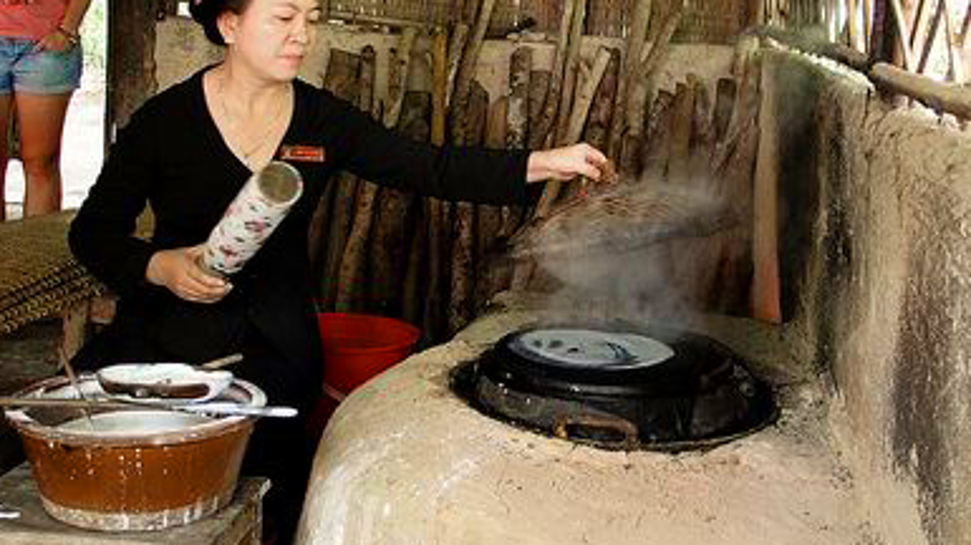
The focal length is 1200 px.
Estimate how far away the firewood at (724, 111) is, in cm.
532.8
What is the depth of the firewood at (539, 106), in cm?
548.4
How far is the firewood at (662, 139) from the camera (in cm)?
539.1
